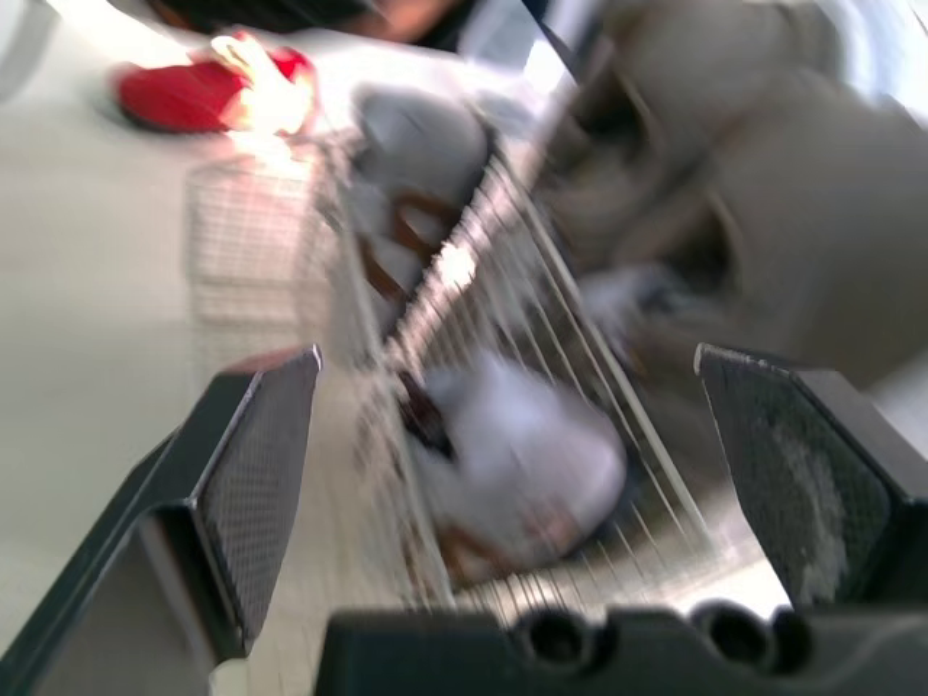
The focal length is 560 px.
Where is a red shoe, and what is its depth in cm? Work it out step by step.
Pixel: (239, 87)
Endpoints: (115, 81), (315, 84)
Span in the image = sqrt((315 - 115)^2 + (84 - 81)^2) = 200 px
Actual span ≈ 16.9 cm
Depth = focal length * actual span / span in the image = 560 * 16.9 / 200 = 47.3 cm
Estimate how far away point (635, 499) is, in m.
0.178
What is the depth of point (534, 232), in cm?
24.6
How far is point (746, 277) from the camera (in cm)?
13.5
